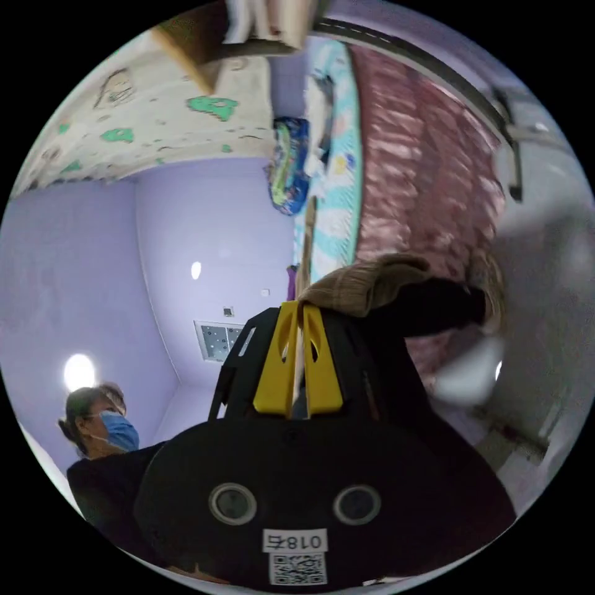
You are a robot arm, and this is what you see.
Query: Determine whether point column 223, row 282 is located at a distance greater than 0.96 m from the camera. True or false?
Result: True.
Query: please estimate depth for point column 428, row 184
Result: 0.32 m.
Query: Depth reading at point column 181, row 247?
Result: 1.98 m.
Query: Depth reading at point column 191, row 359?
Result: 2.89 m.
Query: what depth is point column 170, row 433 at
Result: 2.17 m.
